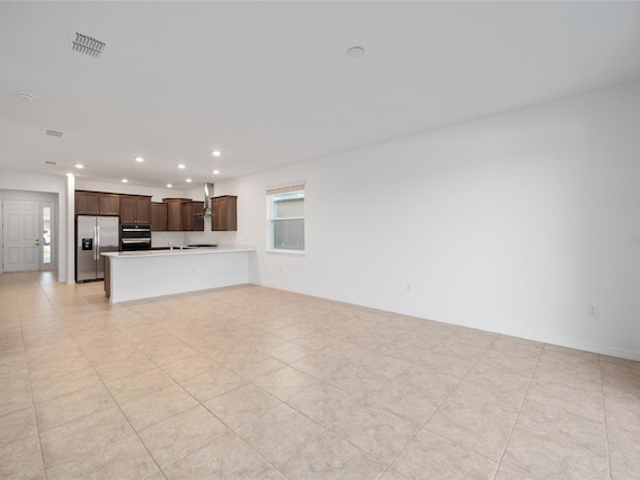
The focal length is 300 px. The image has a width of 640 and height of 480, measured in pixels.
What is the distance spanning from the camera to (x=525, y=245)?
370 centimetres

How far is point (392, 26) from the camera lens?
7.25 ft

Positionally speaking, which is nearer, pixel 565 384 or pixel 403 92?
pixel 565 384

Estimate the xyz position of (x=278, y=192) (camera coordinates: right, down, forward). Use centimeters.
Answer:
(-93, -106, 671)

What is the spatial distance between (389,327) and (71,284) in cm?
762

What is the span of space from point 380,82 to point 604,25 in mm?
1644

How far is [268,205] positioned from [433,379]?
5.27 m

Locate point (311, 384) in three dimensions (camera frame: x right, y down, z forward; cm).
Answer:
(-8, 120, 252)

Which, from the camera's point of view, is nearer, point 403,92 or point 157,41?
point 157,41

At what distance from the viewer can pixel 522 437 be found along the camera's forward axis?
1943 millimetres

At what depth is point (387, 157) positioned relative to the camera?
494 cm

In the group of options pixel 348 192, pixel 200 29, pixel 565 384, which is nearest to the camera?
pixel 200 29

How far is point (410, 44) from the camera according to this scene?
2426 mm

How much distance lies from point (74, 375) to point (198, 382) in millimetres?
1139

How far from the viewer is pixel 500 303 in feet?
12.8

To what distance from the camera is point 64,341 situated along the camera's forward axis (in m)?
3.38

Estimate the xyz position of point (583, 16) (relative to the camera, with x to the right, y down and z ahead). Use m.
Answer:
(1.82, -1.55, 2.18)

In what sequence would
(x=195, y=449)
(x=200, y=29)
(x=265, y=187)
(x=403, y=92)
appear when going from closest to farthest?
(x=195, y=449)
(x=200, y=29)
(x=403, y=92)
(x=265, y=187)

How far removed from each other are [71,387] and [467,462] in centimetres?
292

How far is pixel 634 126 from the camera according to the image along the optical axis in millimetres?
3125

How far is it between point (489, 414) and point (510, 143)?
310 centimetres

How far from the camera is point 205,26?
84.9 inches

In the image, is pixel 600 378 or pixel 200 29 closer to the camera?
pixel 200 29
